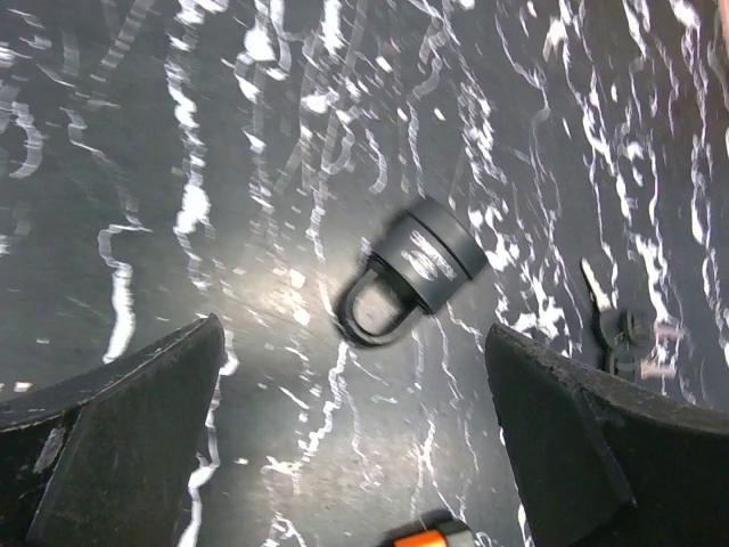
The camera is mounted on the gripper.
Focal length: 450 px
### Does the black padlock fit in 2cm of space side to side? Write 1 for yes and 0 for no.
0

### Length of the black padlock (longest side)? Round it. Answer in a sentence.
That's around 9cm.

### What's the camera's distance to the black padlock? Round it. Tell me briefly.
About 25cm.

